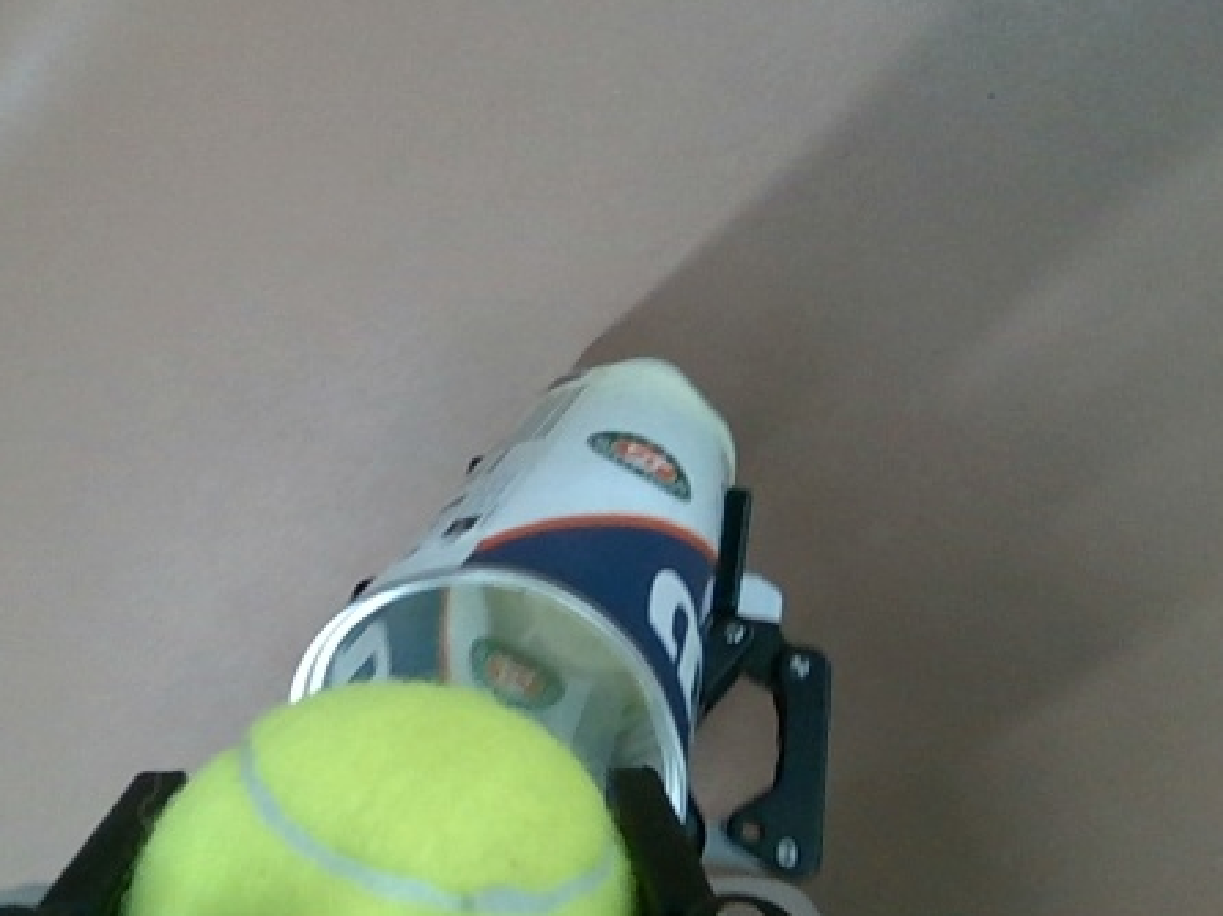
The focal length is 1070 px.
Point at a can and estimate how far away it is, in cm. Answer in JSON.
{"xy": [555, 591], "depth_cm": 17.2}
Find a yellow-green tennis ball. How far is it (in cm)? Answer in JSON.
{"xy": [385, 892], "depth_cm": 11.4}
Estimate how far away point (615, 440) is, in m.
0.249
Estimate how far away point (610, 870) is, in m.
0.126
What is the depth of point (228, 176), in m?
0.384
